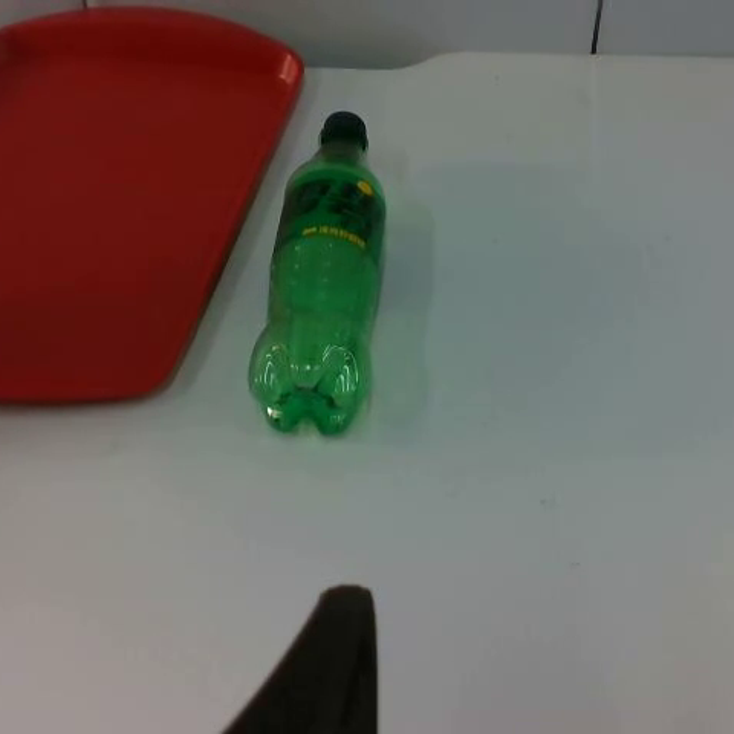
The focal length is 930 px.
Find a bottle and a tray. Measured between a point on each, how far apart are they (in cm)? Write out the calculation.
Bottle: pixel (311, 358), depth ≈ 46.2 cm
Tray: pixel (103, 141), depth ≈ 65.4 cm
Offset across the image ≈ 22.9 cm
Depth offset = 65.4 − 46.2 = 19.2 cm
Total distance = √(offset across the image² + depth offset²) = √(22.9² + 19.2²) = 29.9 cm
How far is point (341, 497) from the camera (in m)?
0.46
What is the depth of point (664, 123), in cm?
66.8
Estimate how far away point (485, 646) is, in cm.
41.2
